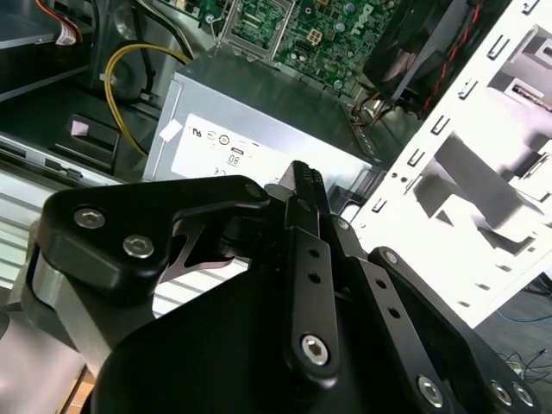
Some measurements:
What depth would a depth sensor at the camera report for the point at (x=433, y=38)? 7 in
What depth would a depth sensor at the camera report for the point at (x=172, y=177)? 9 in
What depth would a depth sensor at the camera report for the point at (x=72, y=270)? 3 in
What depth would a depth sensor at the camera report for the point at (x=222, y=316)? 3 in
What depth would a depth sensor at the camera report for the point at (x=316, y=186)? 6 in
